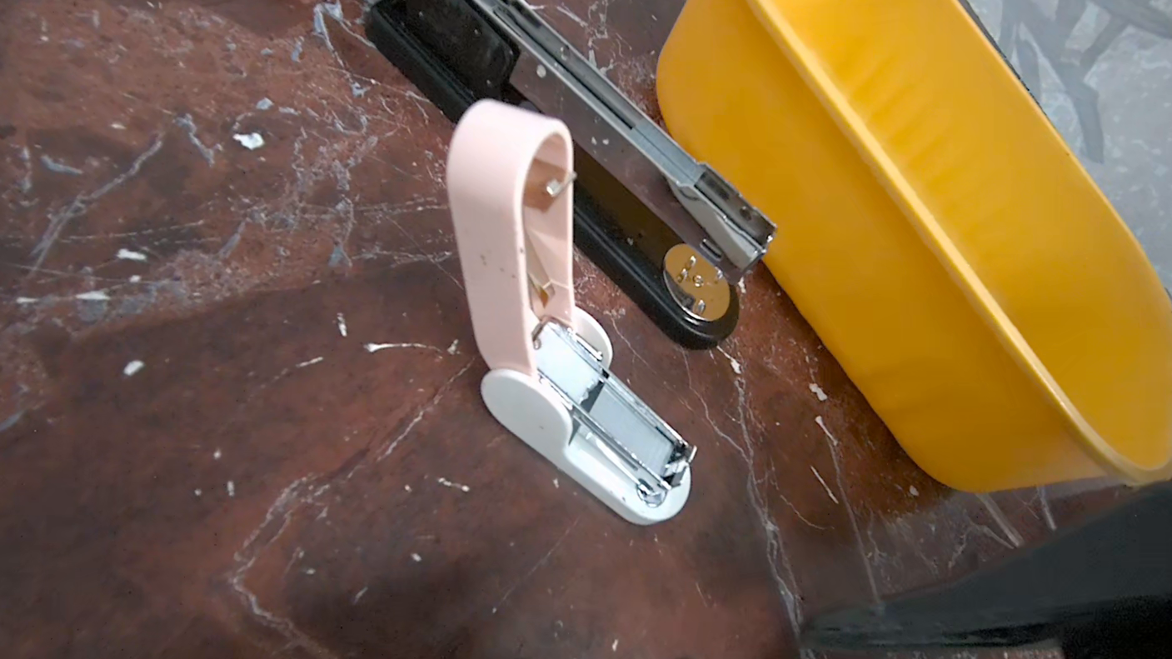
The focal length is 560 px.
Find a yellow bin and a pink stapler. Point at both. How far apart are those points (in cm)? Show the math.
Yellow bin: pixel (959, 262), depth ≈ 17.2 cm
Pink stapler: pixel (553, 393), depth ≈ 13.6 cm
Gap in the image plane ≈ 12.6 cm
Depth gap = 17.2 − 13.6 = 3.6 cm
Total distance = √(gap in the image plane² + depth gap²) = √(12.6² + 3.6²) = 13.1 cm
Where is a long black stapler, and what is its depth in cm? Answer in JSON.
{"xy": [665, 217], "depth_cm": 17.9}
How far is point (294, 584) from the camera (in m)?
0.12
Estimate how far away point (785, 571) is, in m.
0.18
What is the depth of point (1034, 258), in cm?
29.0
